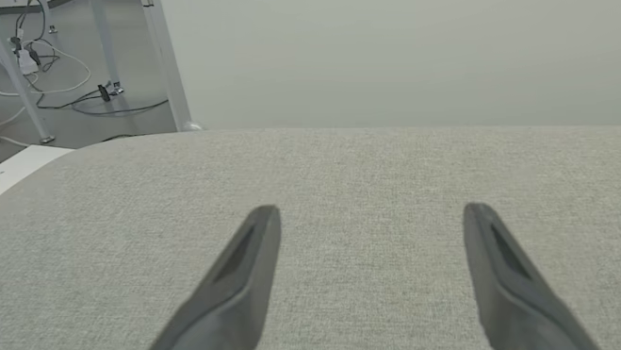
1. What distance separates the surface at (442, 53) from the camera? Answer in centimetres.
60.4cm.
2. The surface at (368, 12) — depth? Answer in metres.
0.597m.
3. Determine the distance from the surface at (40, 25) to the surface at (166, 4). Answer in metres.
2.161m.
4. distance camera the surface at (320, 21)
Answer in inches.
24.3in.
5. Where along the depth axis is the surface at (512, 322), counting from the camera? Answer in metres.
0.074m.
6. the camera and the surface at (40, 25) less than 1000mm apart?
No.
